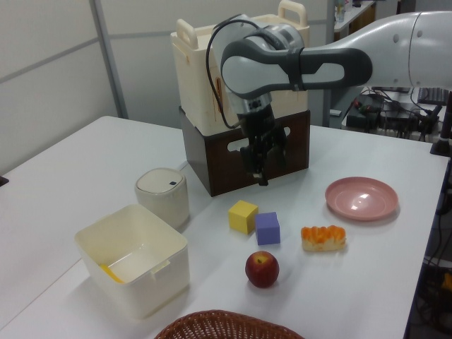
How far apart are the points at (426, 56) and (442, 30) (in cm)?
3.8
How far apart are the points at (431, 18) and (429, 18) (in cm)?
0.4
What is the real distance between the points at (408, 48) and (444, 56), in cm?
4.9
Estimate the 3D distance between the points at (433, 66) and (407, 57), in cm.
3.7
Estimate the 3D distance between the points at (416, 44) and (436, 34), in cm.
2.7
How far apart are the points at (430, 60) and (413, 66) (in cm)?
2.4
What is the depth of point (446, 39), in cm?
58.3
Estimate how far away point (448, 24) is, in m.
0.59
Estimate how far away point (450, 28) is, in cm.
58.3
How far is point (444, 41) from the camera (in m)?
0.58
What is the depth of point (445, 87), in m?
0.64
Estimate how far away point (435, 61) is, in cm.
59.6
